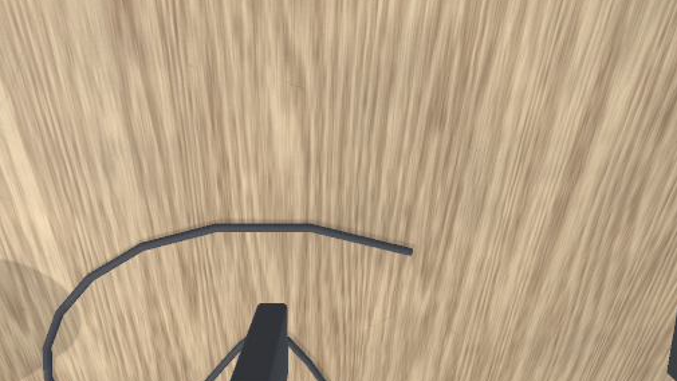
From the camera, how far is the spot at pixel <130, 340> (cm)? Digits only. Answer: 25.7
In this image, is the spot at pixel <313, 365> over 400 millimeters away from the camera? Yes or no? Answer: No.
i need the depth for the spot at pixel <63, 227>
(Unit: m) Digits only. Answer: 0.218
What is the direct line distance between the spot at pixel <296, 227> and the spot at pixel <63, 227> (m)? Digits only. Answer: 0.097
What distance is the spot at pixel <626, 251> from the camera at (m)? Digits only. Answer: 0.273
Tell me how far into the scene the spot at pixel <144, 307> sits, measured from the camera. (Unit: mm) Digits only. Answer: 247
